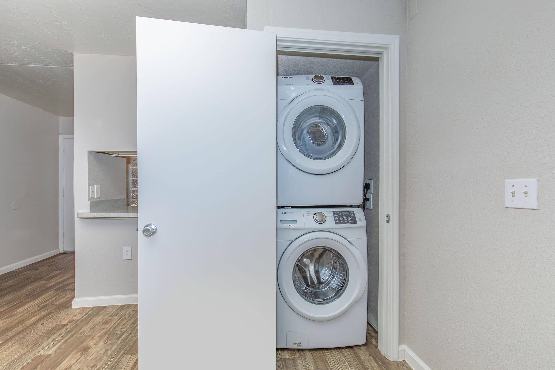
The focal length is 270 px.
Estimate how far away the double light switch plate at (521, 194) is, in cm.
95.4
